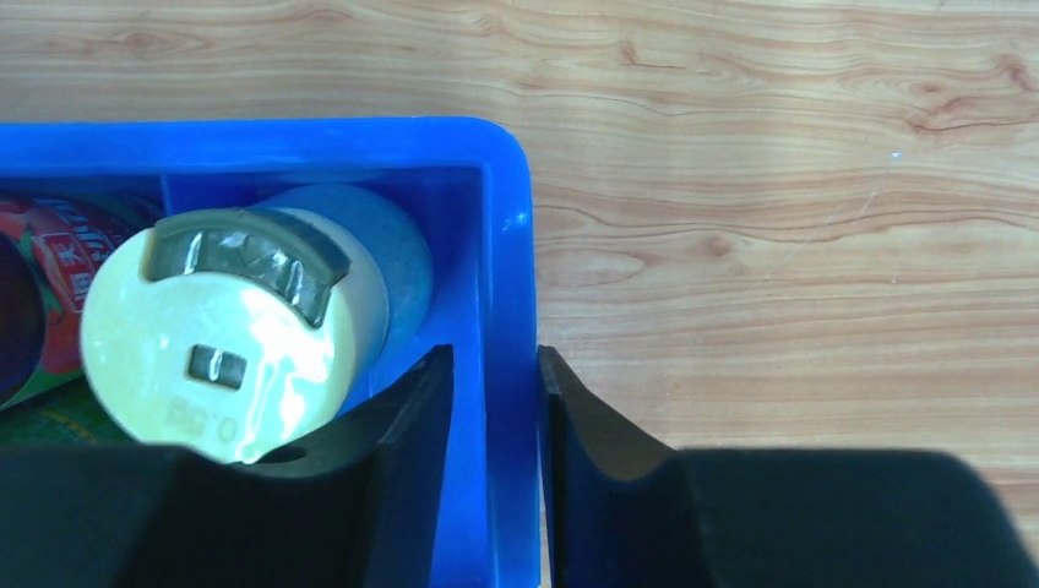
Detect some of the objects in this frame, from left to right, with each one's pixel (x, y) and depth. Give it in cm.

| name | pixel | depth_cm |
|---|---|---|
| red and green can | [53, 248] | 11.7 |
| blue plastic bin | [224, 153] | 11.1 |
| white and blue bottle | [237, 335] | 9.1 |

